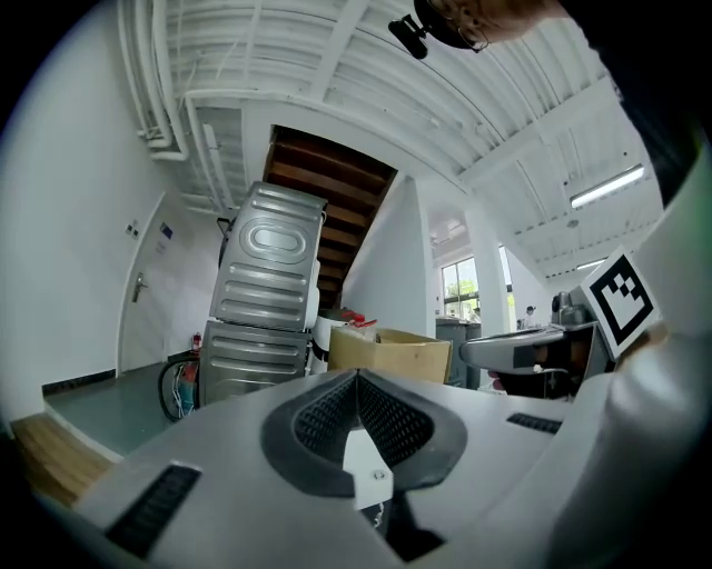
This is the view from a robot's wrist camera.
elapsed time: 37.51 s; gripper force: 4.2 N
### Depth-wise, the spot at pixel (396, 439) or the spot at pixel (457, 196): which comes first?
the spot at pixel (396, 439)

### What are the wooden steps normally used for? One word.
Climbing

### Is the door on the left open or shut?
The door on the left is shut.

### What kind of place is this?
It is an indoor space with white walls and a white ceiling with exposed beams.

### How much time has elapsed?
The elapsed time is 37.51 s.

### Out of the spot at pixel (231, 180) and the box @ (389, 355), which is closer in?
the box @ (389, 355)

### Estimate the true distance between the spot at pixel (384, 133) and the box @ (389, 355). Roughly is fine.
~5 feet

